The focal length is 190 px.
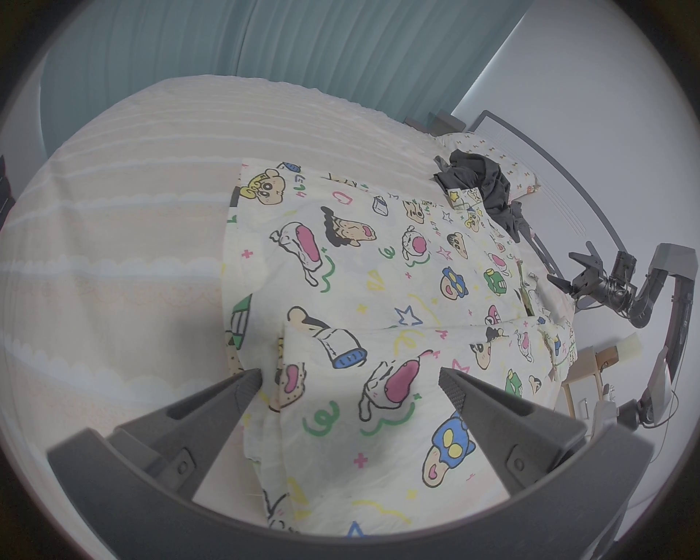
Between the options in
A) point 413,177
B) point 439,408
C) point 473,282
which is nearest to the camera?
point 439,408

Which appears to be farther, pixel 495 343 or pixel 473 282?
pixel 473 282

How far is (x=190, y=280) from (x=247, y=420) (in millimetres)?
90

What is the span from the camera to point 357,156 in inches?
11.97

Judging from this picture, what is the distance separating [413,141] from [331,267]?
799 millimetres

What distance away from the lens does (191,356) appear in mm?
80

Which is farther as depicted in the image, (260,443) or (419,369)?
(419,369)

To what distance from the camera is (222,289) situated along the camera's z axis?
4.15 inches

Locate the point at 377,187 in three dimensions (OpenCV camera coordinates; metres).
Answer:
(0.042, -0.137, 0.261)

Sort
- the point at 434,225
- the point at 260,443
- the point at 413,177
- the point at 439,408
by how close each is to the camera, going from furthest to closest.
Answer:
the point at 413,177 > the point at 434,225 > the point at 439,408 > the point at 260,443

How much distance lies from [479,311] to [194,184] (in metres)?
0.33

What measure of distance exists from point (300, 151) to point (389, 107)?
4.841ft

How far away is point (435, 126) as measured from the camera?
1260mm

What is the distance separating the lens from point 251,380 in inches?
3.04

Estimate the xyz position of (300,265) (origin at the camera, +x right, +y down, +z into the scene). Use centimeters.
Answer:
(-3.5, -1.0, 13.5)

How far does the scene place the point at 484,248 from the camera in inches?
12.02

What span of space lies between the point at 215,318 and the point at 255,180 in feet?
0.44

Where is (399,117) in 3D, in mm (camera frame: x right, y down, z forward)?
(420, -1343, 1234)

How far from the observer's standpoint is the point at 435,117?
4.066ft

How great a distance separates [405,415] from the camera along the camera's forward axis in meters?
0.10

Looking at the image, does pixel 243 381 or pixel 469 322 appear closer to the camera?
pixel 243 381

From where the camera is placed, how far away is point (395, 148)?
0.44 meters

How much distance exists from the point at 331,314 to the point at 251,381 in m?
0.06
